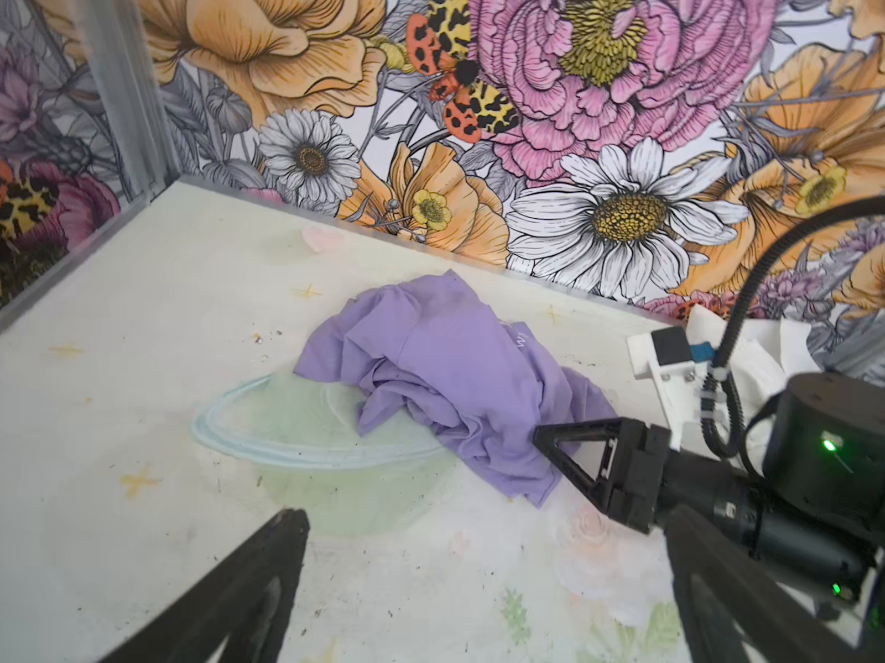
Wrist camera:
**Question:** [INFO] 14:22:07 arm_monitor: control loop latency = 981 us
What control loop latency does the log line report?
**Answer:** The log line reports a control loop latency of 981 us.

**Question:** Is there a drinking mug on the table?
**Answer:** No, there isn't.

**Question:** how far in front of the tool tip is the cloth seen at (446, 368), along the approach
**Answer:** ~21.4 centimetres

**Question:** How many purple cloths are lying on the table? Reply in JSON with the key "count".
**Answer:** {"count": 1}

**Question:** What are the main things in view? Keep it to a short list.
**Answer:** Crumpled purple cloth, black robot gripper, pale table, floral backdrop

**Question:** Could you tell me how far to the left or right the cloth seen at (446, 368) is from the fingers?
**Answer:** Left: 3.2 centimetres

